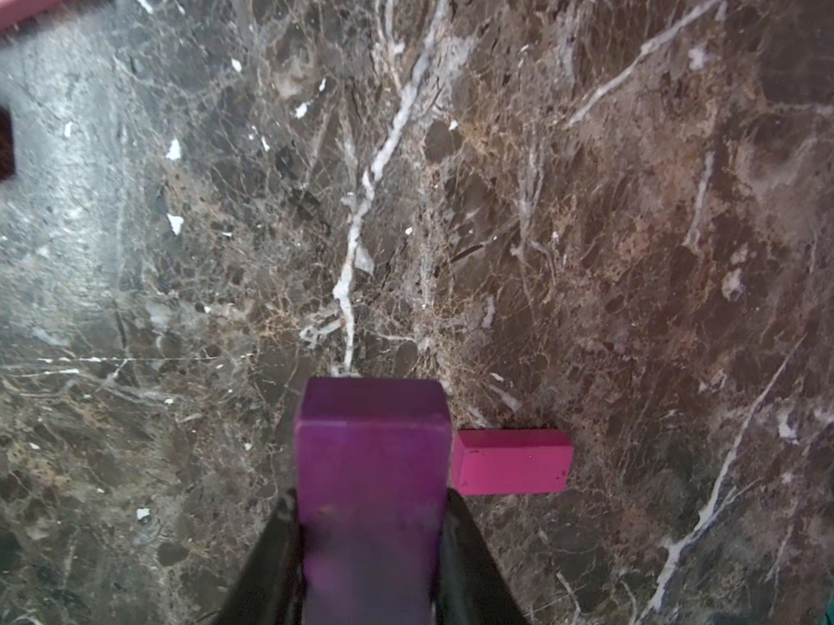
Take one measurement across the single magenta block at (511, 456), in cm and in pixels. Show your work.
Actual size ≈ 3.2 cm
Edges: (511, 429), (512, 493)
Apparent size = √((512 − 511)² + (493 − 429)²) = 64 px
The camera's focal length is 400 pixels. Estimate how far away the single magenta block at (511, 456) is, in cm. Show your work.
Depth = focal length × actual size ÷ apparent size = 400 × 3.2 ÷ 64 = 20.0 cm
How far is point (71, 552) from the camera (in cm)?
21.8
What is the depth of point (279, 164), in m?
0.172
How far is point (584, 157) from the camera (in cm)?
18.4
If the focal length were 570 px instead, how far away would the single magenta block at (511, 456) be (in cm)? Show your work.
Depth = focal length × actual size ÷ apparent size = 570 × 3.2 ÷ 64 = 28.5 cm
